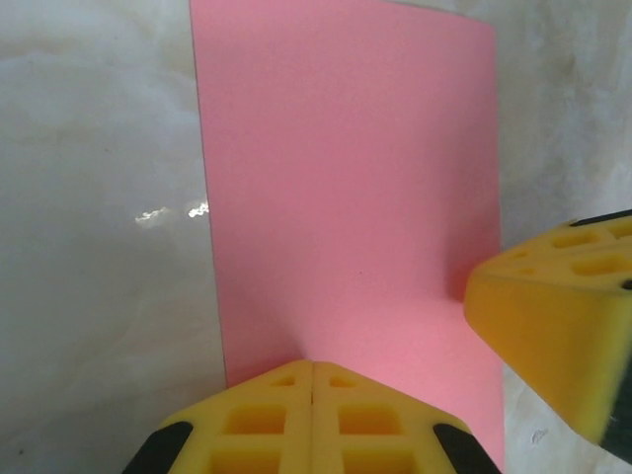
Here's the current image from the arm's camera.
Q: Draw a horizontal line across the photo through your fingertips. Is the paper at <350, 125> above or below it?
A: above
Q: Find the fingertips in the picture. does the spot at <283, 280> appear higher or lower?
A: higher
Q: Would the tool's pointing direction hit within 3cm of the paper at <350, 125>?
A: no
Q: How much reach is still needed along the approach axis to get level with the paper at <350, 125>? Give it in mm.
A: 30
